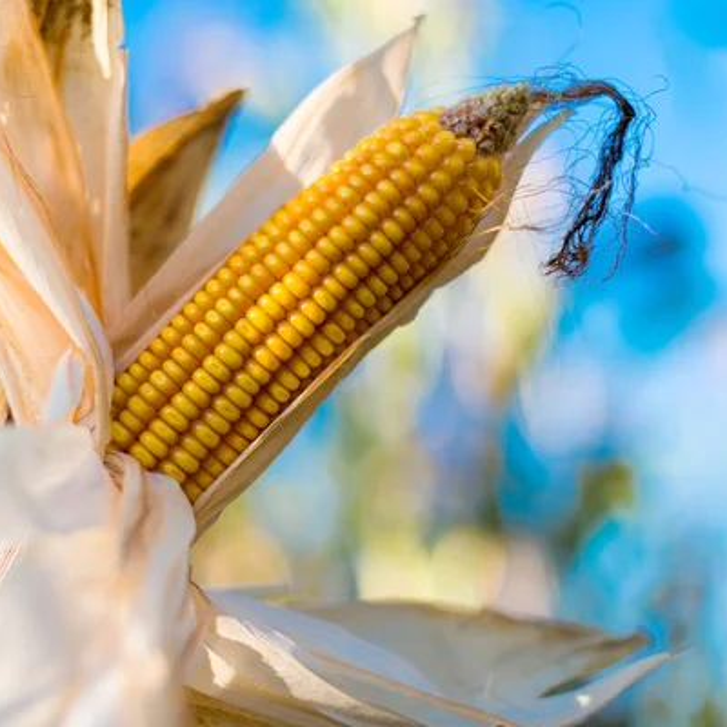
the corn cob real width (inches) = 1.7
distance camera to the pale husk leaf seen at (369,340) (inches) = 18.4
